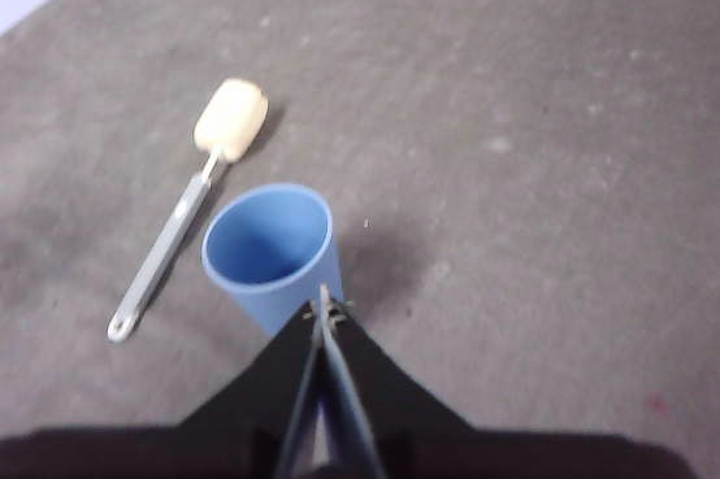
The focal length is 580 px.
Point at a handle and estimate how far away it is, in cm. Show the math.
Position in the image: (169, 240)
Edges: (113, 340), (203, 175)
Size in pixels = √((203 - 113)² + (340 - 175)²) = 188 px
Physical size ≈ 16.5 cm
Distance = focal length × physical size / size in pixels = 580 × 16.5 / 188 = 50.9 cm
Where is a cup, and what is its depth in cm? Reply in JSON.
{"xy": [269, 251], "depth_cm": 41.1}
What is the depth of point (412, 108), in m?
0.563
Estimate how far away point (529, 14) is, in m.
0.617
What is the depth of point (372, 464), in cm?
7.8
